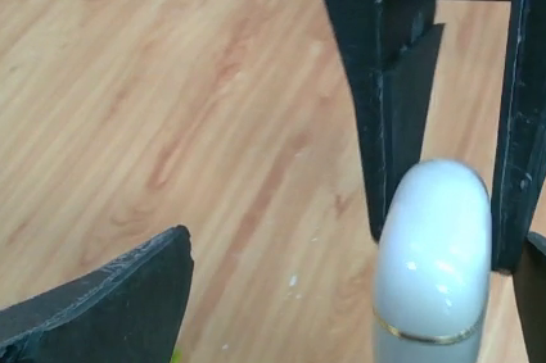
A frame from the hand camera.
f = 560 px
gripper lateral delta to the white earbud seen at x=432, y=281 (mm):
right: 15
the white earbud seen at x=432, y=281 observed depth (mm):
98
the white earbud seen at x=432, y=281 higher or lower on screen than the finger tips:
lower
